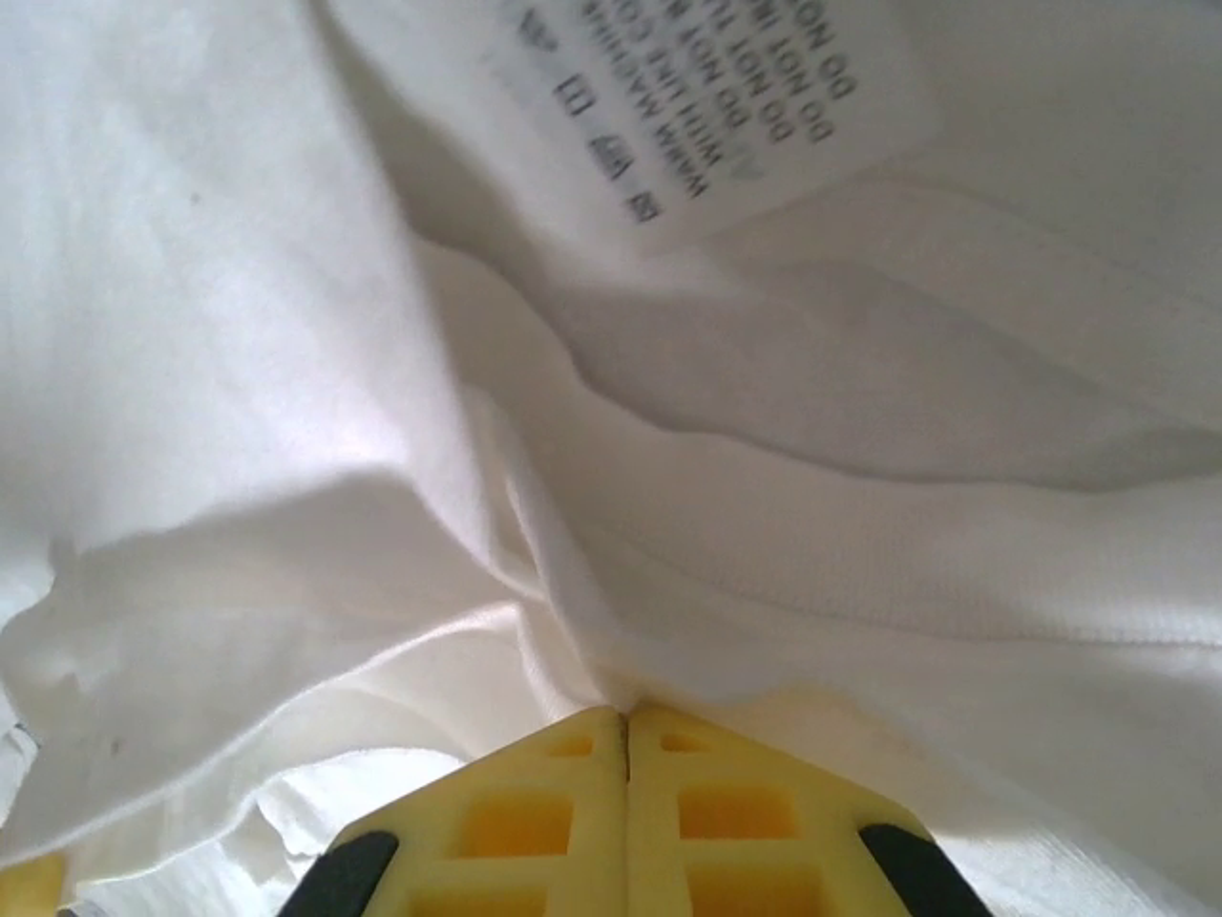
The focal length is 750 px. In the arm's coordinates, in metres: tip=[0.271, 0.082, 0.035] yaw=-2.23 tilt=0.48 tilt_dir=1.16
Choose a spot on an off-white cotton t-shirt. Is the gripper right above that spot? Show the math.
Off-white cotton t-shirt: at (396, 469)
Going straight down, the gripper lands at: (671, 663)
Error right in the picture ~ -0.052 m
Error up in the picture ~ 0.014 m
Picture right, in the arm's axes = (cos(yaw), sin(yaw)) = (cos(-2.23), sin(-2.23)) = (-0.612, -0.790)
Picture up, in the arm's axes = (-sin(yaw), cos(yaw)) = (0.790, -0.612)
Move = error right * picture right + error up * picture up = -0.052 * (-0.612, -0.790) + 0.014 * (0.790, -0.612) = (0.043, 0.033) m
Goal = tip + move = (0.271, 0.082) + (0.043, 0.033) = (0.314, 0.115) m
Distance to move = sqrt(0.043**2 + 0.033**2) = 0.054 m
Lined up (within 0.02 m)? 0.054 >= 0.02, so no
